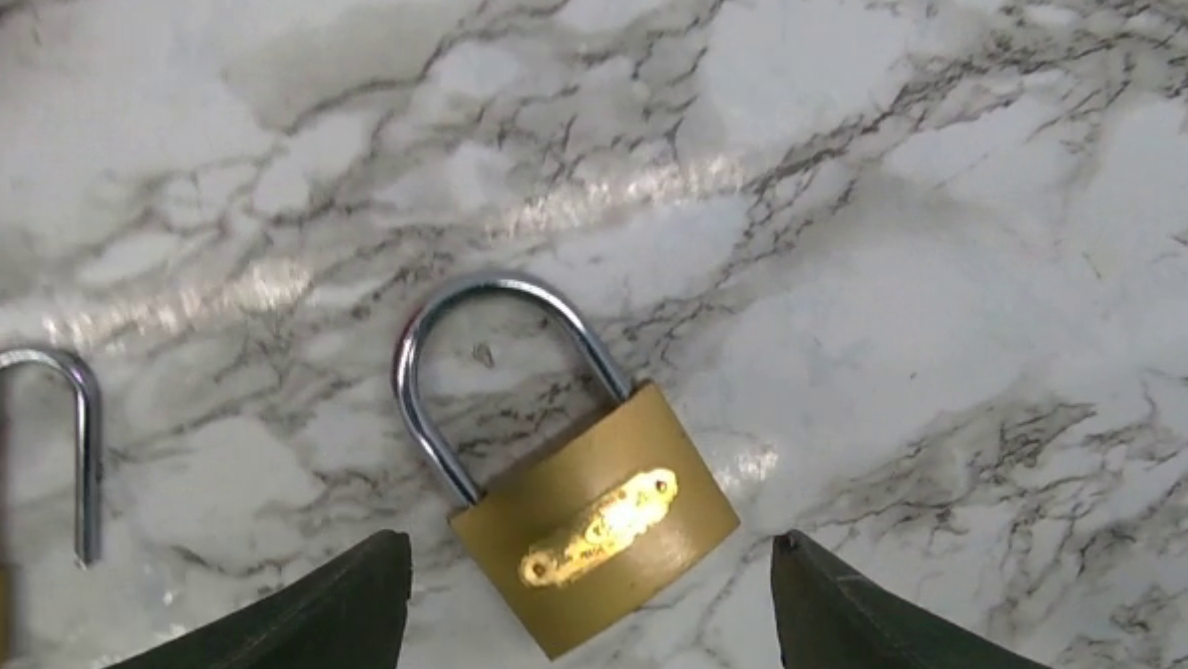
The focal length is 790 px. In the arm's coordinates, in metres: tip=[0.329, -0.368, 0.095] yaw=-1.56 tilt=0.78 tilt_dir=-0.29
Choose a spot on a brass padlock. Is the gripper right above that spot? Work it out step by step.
Brass padlock: at (592, 528)
Where the gripper would land: (536, 492)
Offset right in the picture ≈ 0.014 m
Offset up in the picture ≈ -0.010 m
Picture right, in the arm's axes = (cos(yaw), sin(yaw)) = (cos(-1.56), sin(-1.56)) = (0.011, -1.000)
Picture up, in the arm's axes = (-sin(yaw), cos(yaw)) = (1.000, 0.011)
Move = offset right · picture right + offset up · picture up = 0.014 · (0.011, -1.000) + (-0.010) · (1.000, 0.011) = (-0.010, -0.014) m
New position = tip + move = (0.329, -0.368) + (-0.010, -0.014) = (0.319, -0.382) m
Length of the move = √((-0.010)² + (-0.014)²) = 0.017 m
Lined up (within 0.02 m)? 0.017 < 0.02, so yes
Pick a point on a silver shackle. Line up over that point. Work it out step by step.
Silver shackle: at (518, 284)
Where the gripper would land: (536, 492)
Offset right in the picture ≈ -0.001 m
Offset up in the picture ≈ 0.054 m
Picture right, in the arm's axes = (cos(yaw), sin(yaw)) = (cos(-1.56), sin(-1.56)) = (0.011, -1.000)
Picture up, in the arm's axes = (-sin(yaw), cos(yaw)) = (1.000, 0.011)
Move = offset right · picture right + offset up · picture up = -0.001 · (0.011, -1.000) + 0.054 · (1.000, 0.011) = (0.054, 0.002) m
New position = tip + move = (0.329, -0.368) + (0.054, 0.002) = (0.383, -0.366) m
Length of the move = √(0.054² + 0.002²) = 0.054 m
Lined up before moving (within 0.02 m)? 0.054 ≥ 0.02, so no
